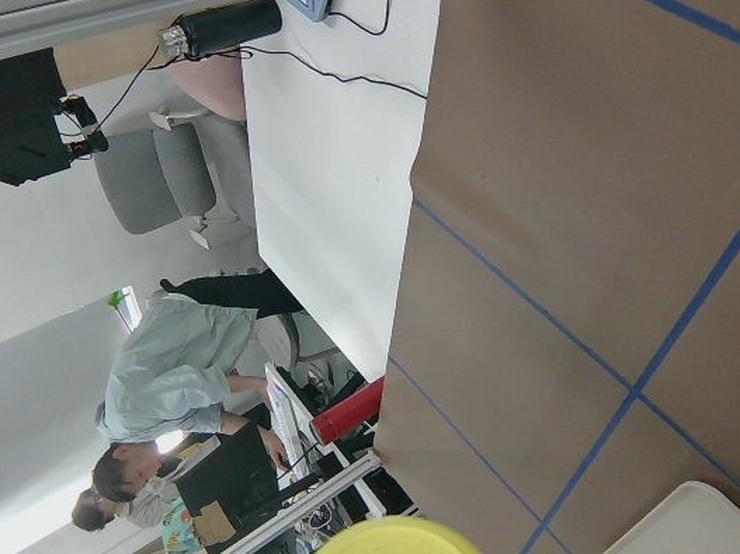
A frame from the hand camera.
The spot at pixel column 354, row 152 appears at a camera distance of 1.22 metres.
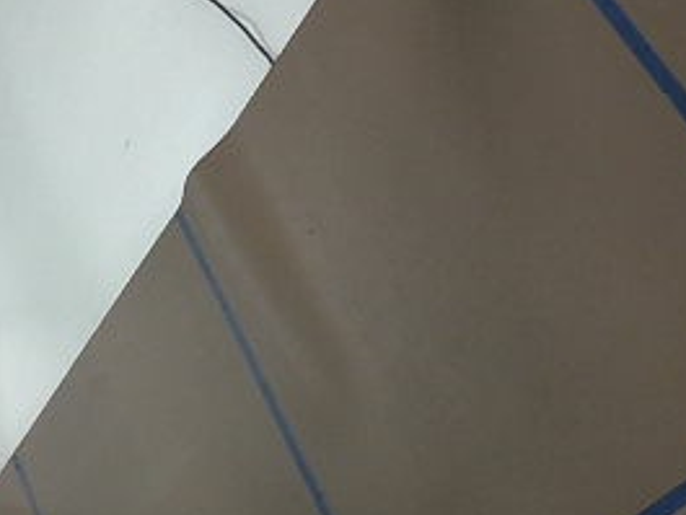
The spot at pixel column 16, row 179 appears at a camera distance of 1.39 metres.
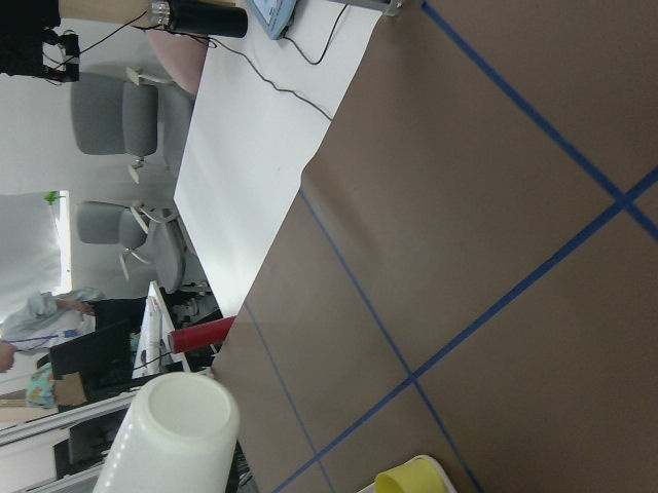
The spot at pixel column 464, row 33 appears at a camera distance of 0.56 metres.
